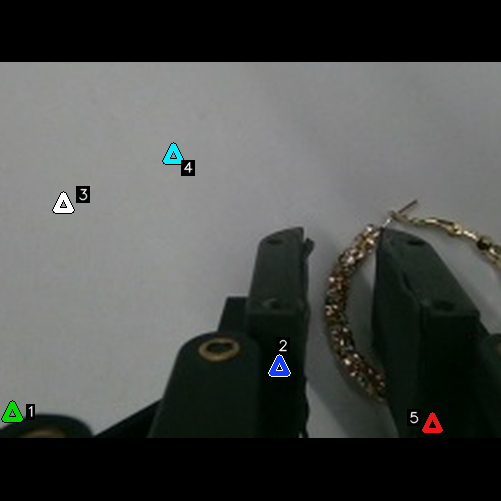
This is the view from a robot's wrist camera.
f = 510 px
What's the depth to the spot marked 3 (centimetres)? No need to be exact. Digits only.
13
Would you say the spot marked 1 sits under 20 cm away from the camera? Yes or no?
Yes.
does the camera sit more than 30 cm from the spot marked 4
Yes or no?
No.
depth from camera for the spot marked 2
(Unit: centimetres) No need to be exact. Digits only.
7
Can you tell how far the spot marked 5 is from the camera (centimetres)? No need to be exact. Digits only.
7
